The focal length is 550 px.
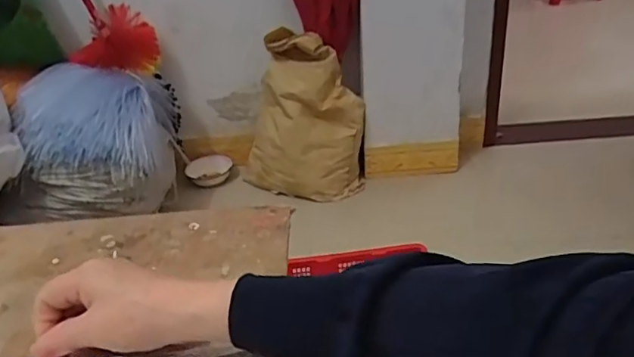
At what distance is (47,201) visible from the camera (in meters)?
1.509

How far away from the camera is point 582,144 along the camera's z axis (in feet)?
7.132

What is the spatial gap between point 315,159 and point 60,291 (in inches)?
56.34

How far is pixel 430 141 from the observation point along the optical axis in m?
2.016

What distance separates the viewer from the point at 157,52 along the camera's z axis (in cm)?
168.7

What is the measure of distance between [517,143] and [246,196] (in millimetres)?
1105

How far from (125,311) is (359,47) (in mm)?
1276

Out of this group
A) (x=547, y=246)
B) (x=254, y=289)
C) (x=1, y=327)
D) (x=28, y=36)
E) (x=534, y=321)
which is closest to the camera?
(x=534, y=321)

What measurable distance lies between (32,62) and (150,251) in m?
1.208

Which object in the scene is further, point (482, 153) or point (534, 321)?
point (482, 153)

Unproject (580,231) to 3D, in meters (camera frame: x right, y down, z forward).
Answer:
(0.854, 0.173, 1.790)

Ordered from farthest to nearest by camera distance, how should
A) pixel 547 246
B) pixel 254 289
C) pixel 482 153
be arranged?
pixel 482 153 > pixel 547 246 > pixel 254 289

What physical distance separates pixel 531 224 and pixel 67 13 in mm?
1596

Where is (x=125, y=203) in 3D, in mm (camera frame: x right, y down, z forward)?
(-544, 70, 1574)

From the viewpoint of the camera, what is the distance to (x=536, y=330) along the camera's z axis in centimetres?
30.7

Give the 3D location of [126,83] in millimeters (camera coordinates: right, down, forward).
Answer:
(-526, -263, 1528)

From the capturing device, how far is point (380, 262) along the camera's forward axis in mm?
362

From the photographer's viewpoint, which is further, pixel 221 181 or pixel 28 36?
pixel 221 181

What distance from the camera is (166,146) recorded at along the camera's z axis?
165.4 centimetres

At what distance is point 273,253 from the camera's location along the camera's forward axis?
1.659 ft

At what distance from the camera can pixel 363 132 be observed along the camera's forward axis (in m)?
1.876

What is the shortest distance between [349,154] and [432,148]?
1.143ft

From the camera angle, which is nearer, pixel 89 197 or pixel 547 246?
pixel 89 197
